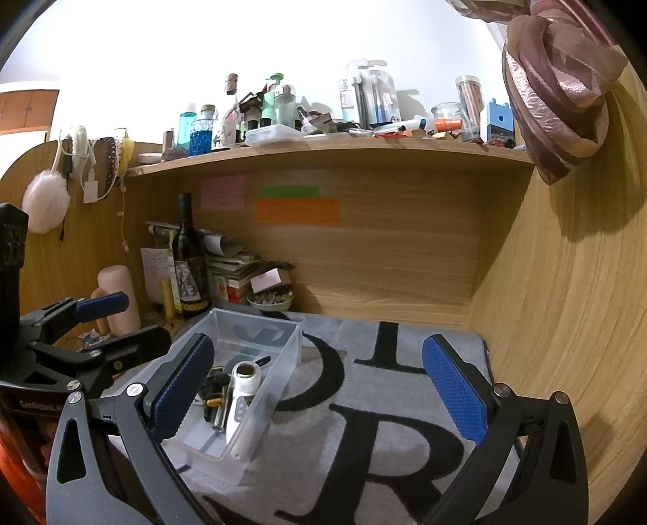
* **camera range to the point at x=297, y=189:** 54.4 centimetres.
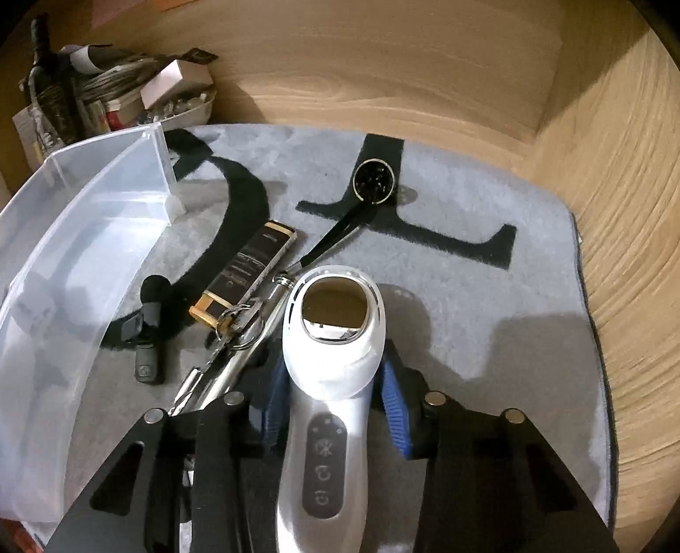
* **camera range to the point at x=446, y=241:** 18.0 centimetres.
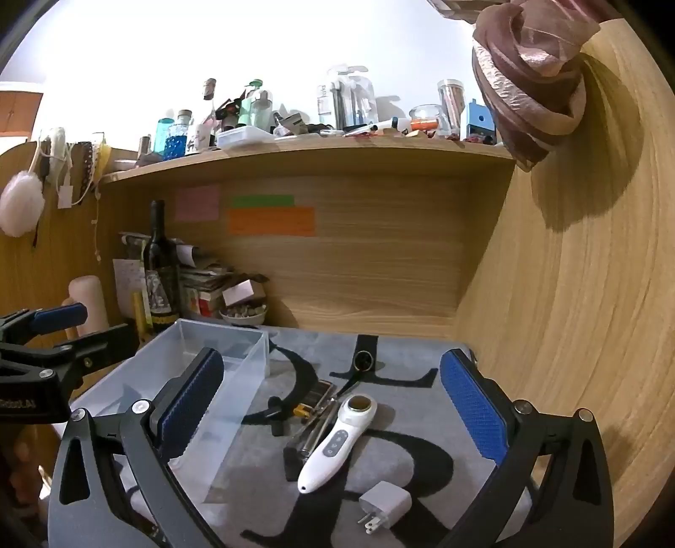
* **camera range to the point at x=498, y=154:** 25.6 centimetres.
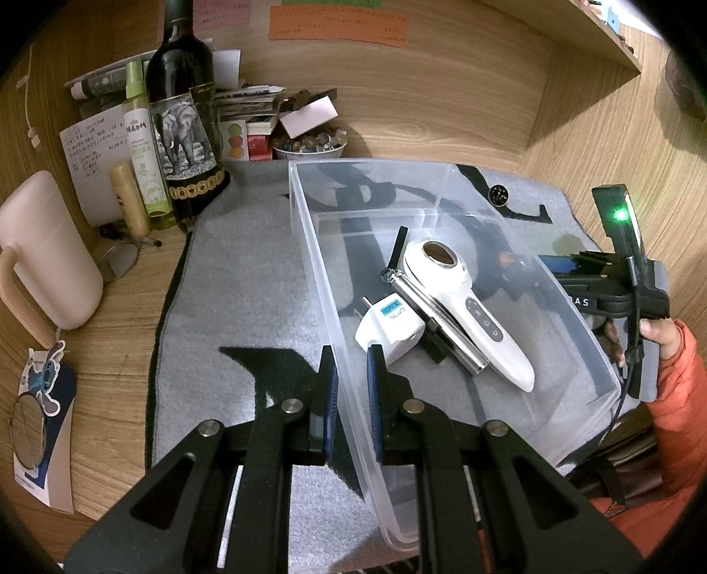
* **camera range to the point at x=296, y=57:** 28.6 centimetres.
